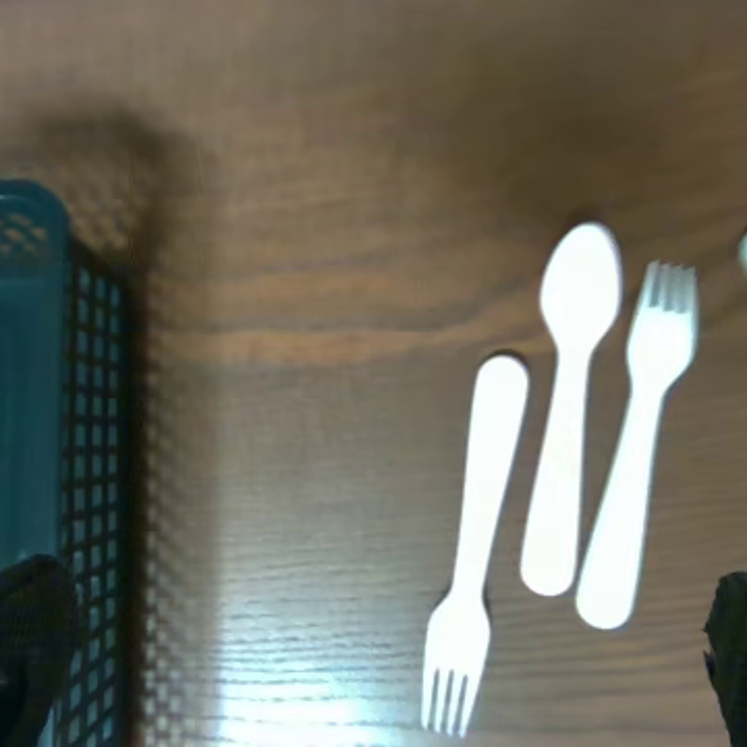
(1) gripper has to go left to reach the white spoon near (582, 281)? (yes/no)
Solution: No
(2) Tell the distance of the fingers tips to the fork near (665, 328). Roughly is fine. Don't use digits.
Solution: Twenty-four centimetres
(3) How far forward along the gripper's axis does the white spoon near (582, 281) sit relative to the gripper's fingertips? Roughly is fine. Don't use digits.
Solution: Twenty-two centimetres
